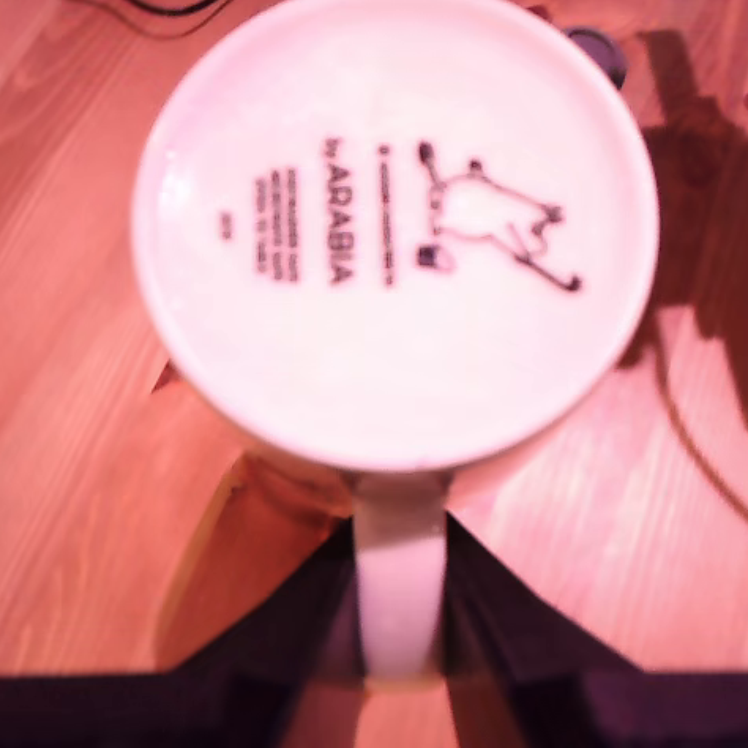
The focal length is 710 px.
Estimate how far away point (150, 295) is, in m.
0.09
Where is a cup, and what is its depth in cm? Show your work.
Pixel: (398, 210)
Edge pixels: (228, 417), (646, 156)
Size in the image = √((646 - 228)² + (417 - 156)²) = 493 px
Actual size ≈ 6.7 cm
Depth = focal length × actual size / size in the image = 710 × 6.7 / 493 = 9.6 cm
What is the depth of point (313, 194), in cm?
9.9
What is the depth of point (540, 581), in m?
0.26
